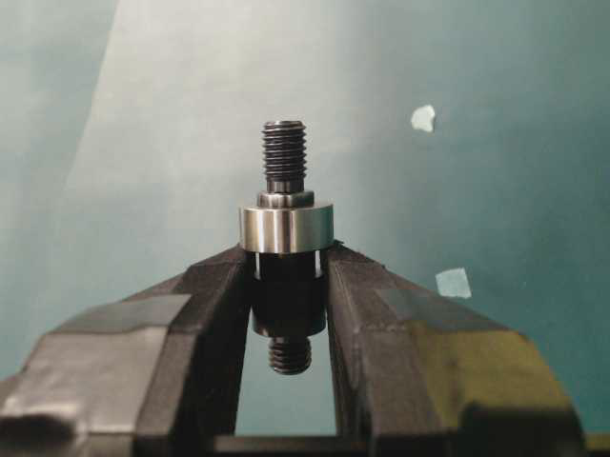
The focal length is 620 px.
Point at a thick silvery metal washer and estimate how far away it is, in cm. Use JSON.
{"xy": [289, 230], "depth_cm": 14.7}
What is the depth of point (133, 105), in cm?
32.2
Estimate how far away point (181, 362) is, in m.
0.07
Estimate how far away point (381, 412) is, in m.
0.07
